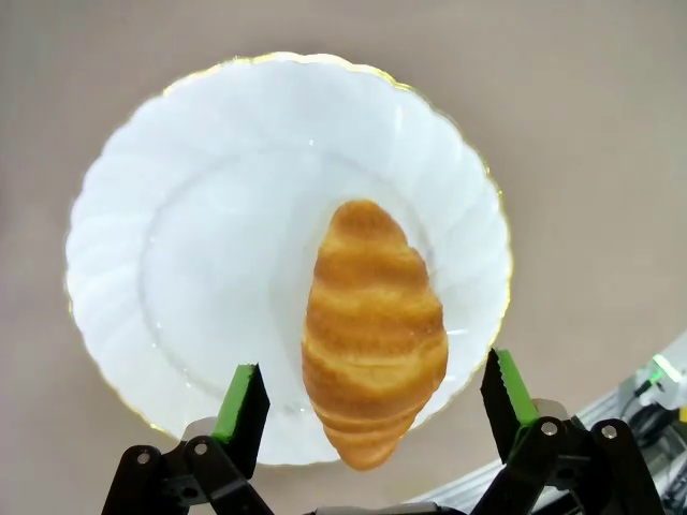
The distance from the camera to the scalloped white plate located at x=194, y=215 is 16.4 centimeters.
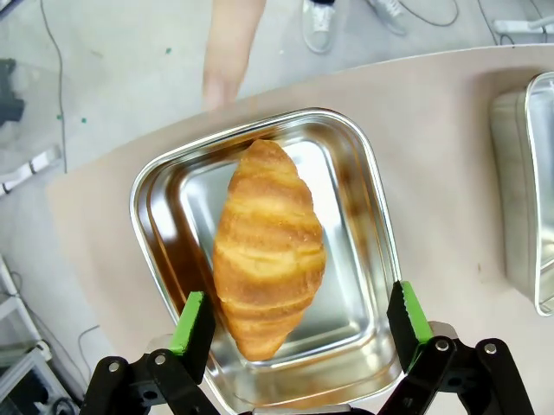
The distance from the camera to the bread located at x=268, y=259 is 16.4 centimeters.
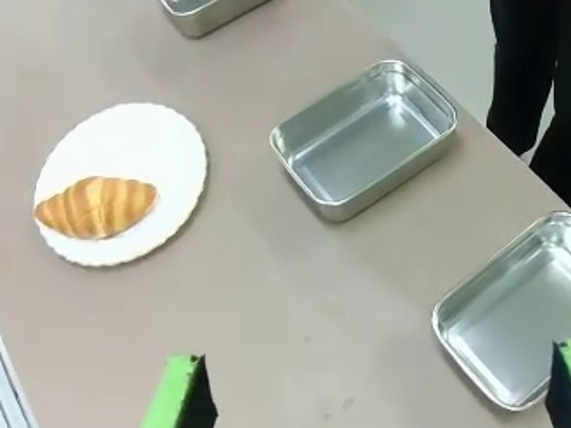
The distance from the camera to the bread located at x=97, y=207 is 65.3 centimeters.
